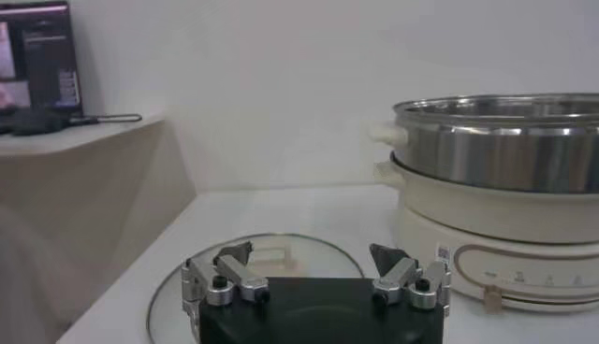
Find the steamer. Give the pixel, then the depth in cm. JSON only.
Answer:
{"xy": [496, 150], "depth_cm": 30.4}

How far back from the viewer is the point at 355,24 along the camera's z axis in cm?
69.1

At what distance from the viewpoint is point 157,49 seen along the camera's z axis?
71.9 cm

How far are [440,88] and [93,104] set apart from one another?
33.42 inches

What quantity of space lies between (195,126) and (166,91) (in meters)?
0.107

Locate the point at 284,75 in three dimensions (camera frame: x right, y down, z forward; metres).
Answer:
(-0.038, -0.232, 0.728)

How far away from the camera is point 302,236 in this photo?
0.557 m

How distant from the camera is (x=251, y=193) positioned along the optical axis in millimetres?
777

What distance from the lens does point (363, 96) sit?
2.417 ft

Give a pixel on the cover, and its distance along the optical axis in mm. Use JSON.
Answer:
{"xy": [168, 300], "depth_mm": 413}

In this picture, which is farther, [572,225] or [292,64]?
[292,64]

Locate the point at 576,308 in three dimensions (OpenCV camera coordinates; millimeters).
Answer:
(291, 142, 323)

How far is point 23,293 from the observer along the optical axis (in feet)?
3.061

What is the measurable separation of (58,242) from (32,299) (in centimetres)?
23.4

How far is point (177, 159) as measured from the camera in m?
0.795

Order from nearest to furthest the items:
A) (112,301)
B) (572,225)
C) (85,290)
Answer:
(572,225) → (112,301) → (85,290)

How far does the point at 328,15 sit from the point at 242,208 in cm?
47.4

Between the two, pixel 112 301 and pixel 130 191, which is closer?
pixel 112 301

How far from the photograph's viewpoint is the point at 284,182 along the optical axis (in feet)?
2.625
